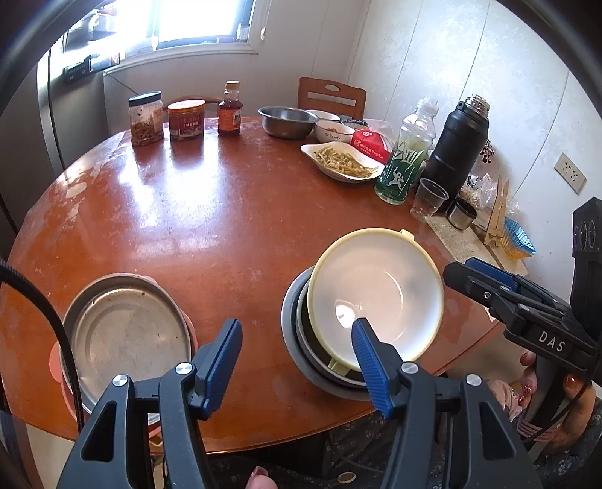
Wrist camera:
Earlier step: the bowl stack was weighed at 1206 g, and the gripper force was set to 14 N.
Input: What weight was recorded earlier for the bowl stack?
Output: The bowl stack was recorded at 1206 g.
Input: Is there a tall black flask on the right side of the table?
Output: Yes, there is.
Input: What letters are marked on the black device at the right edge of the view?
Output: The letters DAS are printed on it in white.
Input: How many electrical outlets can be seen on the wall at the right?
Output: There is one outlet on that wall.
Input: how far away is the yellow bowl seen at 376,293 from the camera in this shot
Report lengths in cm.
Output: 18.7 cm
